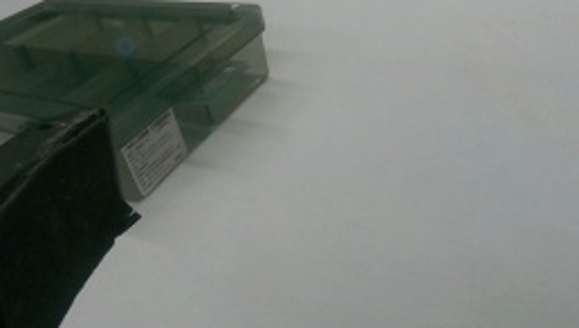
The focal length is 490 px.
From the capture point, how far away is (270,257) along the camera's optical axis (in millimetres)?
195

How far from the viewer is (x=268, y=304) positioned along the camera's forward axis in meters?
0.18

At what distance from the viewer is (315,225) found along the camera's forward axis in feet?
0.67

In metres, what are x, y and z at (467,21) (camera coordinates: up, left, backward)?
(0.100, -0.125, -0.327)

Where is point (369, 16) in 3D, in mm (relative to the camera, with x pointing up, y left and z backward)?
(114, -62, -367)

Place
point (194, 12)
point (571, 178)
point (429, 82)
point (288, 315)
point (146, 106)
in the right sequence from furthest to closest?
1. point (194, 12)
2. point (429, 82)
3. point (146, 106)
4. point (571, 178)
5. point (288, 315)

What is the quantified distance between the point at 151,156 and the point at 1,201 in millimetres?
177

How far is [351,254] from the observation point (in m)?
0.19

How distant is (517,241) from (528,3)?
0.23 m

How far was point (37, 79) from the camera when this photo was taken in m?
0.28

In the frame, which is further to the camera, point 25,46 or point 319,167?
point 25,46

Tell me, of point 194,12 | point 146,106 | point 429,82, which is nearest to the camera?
point 146,106

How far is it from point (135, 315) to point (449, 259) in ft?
0.38

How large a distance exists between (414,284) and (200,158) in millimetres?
134

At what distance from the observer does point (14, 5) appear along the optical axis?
559 mm

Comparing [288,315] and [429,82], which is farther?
[429,82]

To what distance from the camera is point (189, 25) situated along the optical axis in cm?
30.8

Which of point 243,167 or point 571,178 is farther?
point 243,167

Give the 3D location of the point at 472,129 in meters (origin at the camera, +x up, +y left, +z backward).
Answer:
(0.017, -0.090, -0.233)

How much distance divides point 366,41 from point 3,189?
29.6 centimetres

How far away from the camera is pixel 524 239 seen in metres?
0.17

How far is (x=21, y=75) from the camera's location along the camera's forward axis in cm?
30.7

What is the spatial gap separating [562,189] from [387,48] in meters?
0.16
